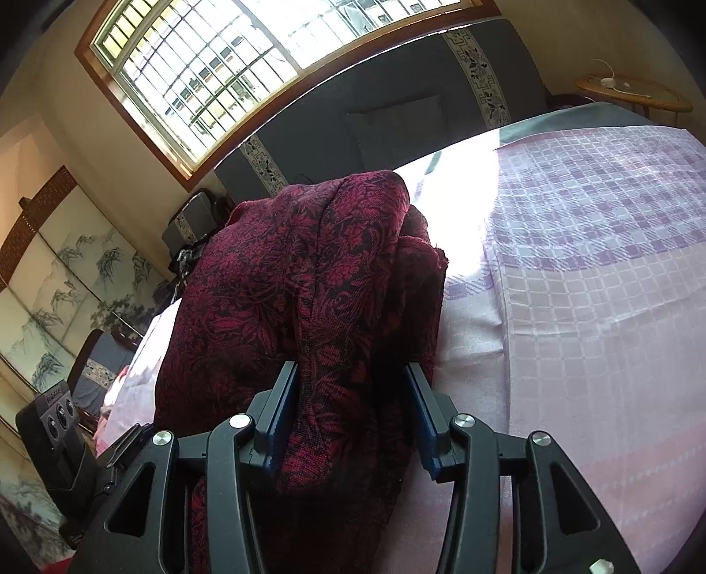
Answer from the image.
### Which one is farther, camera-wise: pixel 428,438 or pixel 161,278?
A) pixel 428,438
B) pixel 161,278
B) pixel 161,278

### depth of pixel 158,164
A) 24.3 inches
B) 49.6 inches
C) 5.9 inches
D) 11.9 inches
B) 49.6 inches

### Report the depth value at pixel 446,467.
A) 1.5 inches
B) 2.5 inches
B) 2.5 inches

### depth from camera for pixel 395,529
A) 0.9 inches
B) 2.4 inches
C) 3.9 inches
D) 1.5 inches
C) 3.9 inches

